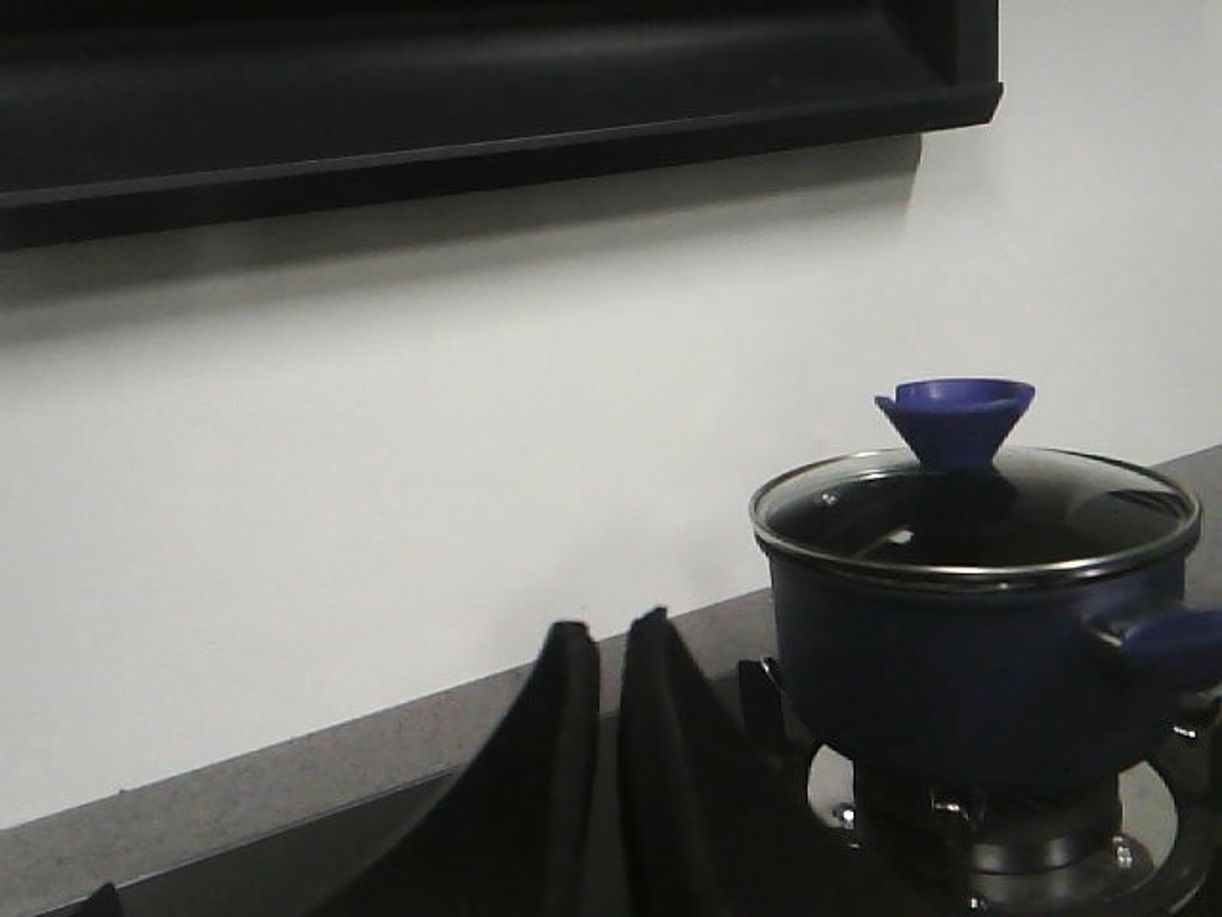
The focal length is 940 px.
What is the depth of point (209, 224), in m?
0.476
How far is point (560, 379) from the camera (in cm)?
61.0
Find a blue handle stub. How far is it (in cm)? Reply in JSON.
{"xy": [1169, 639], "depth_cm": 27.6}
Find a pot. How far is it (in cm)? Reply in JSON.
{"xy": [980, 639], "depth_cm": 31.3}
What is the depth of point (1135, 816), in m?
0.387
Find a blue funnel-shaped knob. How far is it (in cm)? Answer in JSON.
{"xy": [955, 417], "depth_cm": 35.7}
